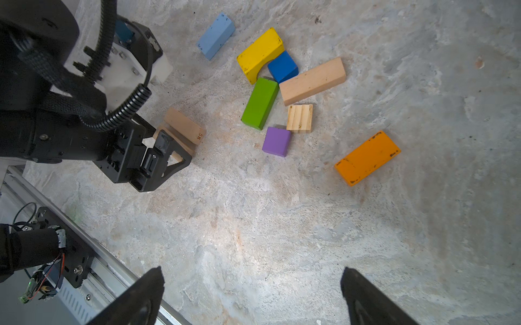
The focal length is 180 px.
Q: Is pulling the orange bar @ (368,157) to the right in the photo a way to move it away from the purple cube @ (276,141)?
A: Yes
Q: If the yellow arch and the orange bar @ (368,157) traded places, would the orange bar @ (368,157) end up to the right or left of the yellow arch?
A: Left
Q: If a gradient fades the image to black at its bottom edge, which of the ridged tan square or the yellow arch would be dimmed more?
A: The ridged tan square
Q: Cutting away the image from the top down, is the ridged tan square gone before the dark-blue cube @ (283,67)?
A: No
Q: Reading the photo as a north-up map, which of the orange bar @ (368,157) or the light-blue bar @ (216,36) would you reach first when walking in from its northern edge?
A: The light-blue bar
